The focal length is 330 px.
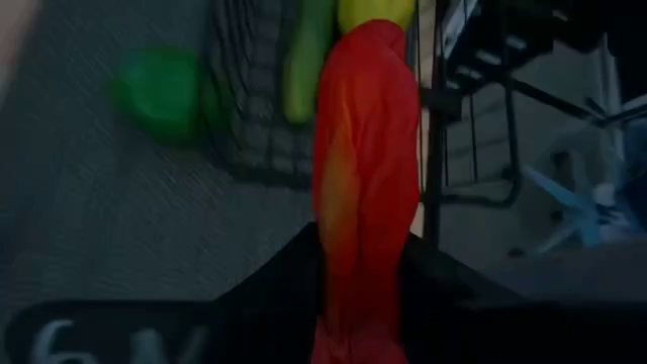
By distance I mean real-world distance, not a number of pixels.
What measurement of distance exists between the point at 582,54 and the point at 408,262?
63.0 cm

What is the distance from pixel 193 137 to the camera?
274 mm

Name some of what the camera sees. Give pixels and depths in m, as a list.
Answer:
- long red pepper (366,152): 0.082 m
- basket (258,121): 0.307 m

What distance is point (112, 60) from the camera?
275 millimetres

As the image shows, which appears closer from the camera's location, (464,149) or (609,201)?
(464,149)

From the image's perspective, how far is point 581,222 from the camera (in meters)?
1.465

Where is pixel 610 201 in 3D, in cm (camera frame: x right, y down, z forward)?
(127.9, 7.5, 145.6)

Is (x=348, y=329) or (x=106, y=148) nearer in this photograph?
(x=348, y=329)

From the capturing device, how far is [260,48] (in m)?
0.324

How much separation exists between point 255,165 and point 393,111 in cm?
22.8

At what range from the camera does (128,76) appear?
233 millimetres

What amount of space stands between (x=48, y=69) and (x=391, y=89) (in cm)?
30.0

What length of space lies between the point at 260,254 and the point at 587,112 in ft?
7.538

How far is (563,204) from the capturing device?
149.7 cm

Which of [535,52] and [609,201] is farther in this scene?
[609,201]

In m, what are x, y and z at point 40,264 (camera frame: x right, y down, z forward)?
(-0.201, 0.056, 0.229)

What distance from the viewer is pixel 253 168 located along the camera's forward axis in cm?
29.6

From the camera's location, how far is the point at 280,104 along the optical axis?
0.318 metres
